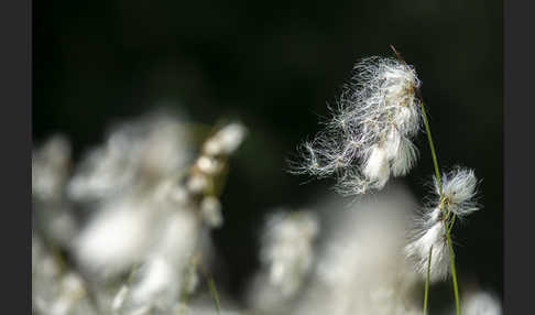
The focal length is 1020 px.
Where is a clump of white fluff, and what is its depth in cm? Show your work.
Location: (368, 129)
Endpoints: (336, 187), (408, 65)
Span in the image = sqrt((408 - 336)^2 + (187 - 65)^2) = 142 px
Physical span ≈ 4.5 cm
Distance from the camera = focal length * physical span / span in the image = 1020 * 4.5 / 142 = 32.3 cm
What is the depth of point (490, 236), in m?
0.39
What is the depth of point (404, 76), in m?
0.32
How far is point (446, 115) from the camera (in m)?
0.41
